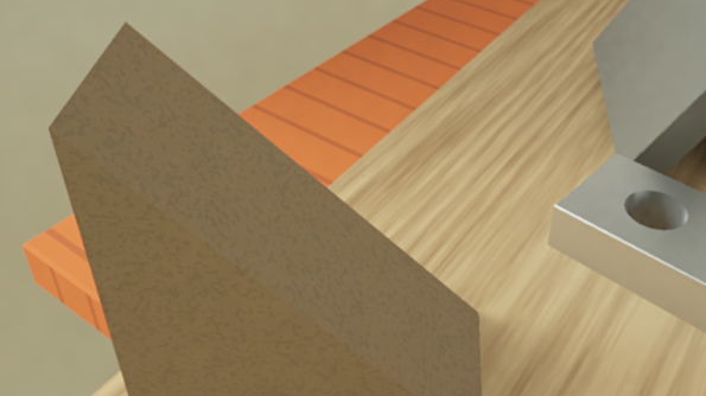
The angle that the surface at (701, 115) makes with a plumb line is 0 deg.
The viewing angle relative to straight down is 50 deg.
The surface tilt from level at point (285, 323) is 90 deg.
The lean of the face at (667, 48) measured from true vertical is 30 deg.
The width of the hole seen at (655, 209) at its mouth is 2.9 cm.
